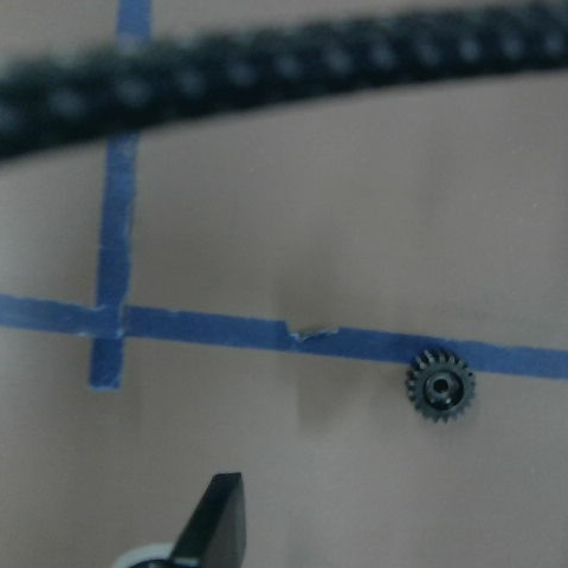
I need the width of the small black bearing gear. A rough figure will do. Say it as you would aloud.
twenty-two millimetres
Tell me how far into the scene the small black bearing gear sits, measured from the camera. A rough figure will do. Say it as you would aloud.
one hundred seventy-six millimetres
